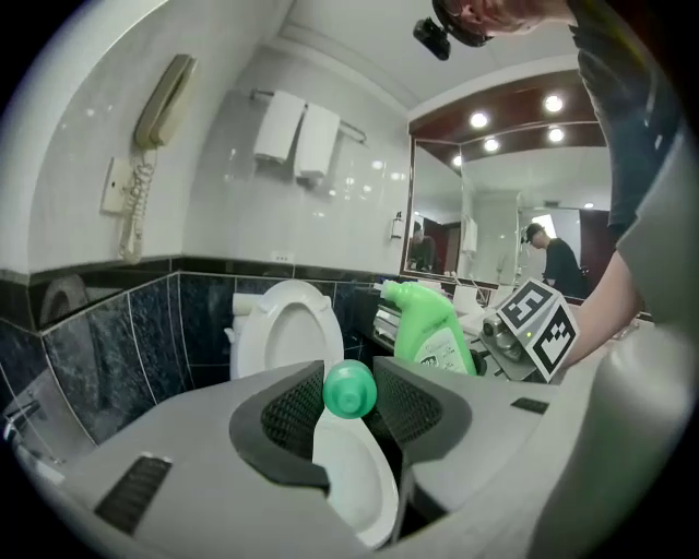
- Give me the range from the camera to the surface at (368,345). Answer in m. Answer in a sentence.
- Relative to the camera, the surface at (368,345) sits at a depth of 1.023 metres.
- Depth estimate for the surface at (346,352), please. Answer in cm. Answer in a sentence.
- The distance between the lens and the surface at (346,352) is 93.5 centimetres.
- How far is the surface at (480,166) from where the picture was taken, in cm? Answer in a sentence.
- The camera is separated from the surface at (480,166) by 131.5 centimetres.
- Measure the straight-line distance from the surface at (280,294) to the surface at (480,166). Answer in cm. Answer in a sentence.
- A string stretched from the surface at (280,294) to the surface at (480,166) would measure 223.2 centimetres.
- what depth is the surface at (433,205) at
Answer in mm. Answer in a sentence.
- The range from the camera to the surface at (433,205) is 1072 millimetres.
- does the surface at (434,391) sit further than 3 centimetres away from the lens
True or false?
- True
